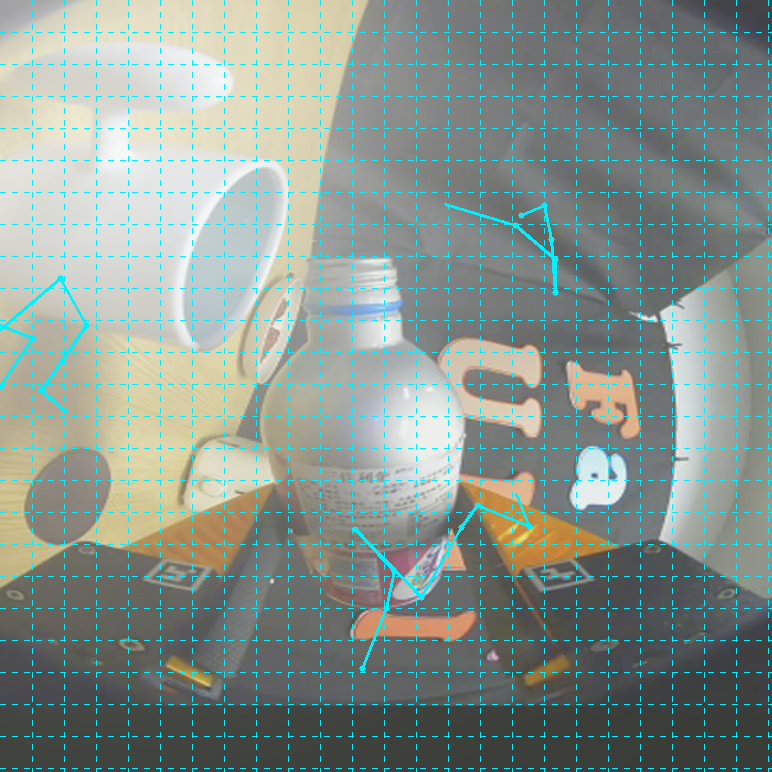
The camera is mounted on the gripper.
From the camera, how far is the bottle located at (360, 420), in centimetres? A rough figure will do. 10cm
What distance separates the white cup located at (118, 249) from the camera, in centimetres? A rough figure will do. 8cm
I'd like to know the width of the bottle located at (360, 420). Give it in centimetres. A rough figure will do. 6cm
